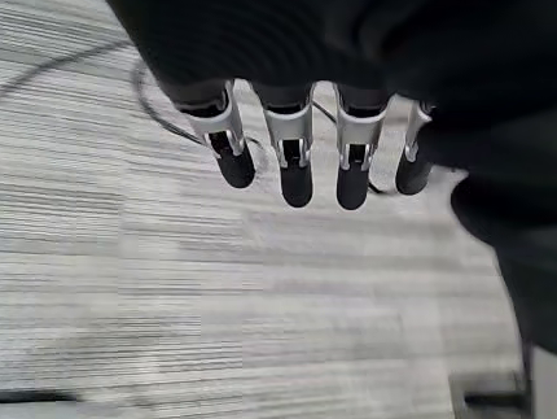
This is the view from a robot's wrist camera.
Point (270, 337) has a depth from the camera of 584 millimetres.
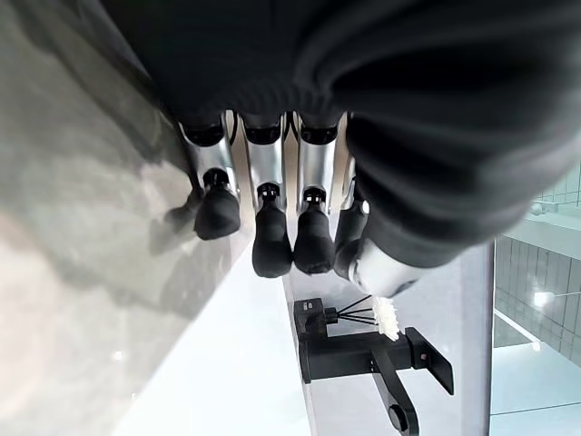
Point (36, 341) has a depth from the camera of 64 millimetres.
